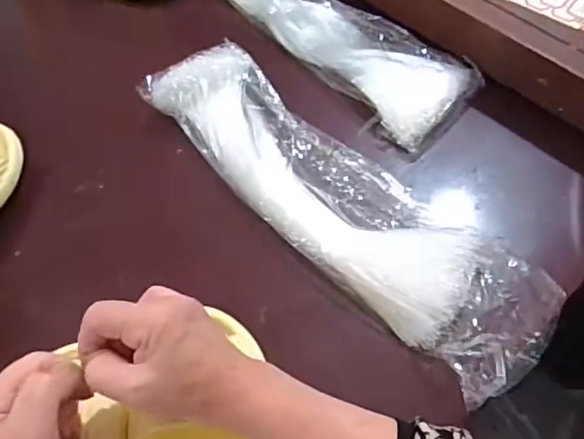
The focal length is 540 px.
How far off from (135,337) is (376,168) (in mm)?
301

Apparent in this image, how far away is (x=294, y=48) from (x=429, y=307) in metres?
0.391

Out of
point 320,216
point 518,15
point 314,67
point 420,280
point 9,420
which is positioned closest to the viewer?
point 9,420

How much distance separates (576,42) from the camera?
21.58 inches

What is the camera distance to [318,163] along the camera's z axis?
551mm

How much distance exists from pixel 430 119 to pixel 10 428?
0.462 meters

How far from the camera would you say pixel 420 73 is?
1.974ft

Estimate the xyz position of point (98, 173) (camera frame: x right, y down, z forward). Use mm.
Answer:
(-200, -49, 600)

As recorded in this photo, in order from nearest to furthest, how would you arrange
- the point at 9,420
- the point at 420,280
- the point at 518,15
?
the point at 9,420 < the point at 420,280 < the point at 518,15

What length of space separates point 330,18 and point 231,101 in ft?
0.634

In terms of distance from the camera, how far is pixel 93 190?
0.593 m

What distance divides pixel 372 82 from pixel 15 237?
15.92 inches

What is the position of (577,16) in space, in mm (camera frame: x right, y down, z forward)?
(323, -229, 567)

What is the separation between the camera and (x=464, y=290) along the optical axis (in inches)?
17.42

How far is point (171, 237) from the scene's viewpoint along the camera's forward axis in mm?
574

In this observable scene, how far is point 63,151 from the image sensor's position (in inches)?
24.13

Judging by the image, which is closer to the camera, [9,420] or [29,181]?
[9,420]

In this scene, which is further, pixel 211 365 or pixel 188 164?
pixel 188 164

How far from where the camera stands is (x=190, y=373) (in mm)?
344

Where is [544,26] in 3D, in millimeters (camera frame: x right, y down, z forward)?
(286, -217, 569)

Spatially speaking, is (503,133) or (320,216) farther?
(503,133)

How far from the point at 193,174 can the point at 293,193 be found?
127 mm

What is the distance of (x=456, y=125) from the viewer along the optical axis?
59.8 centimetres
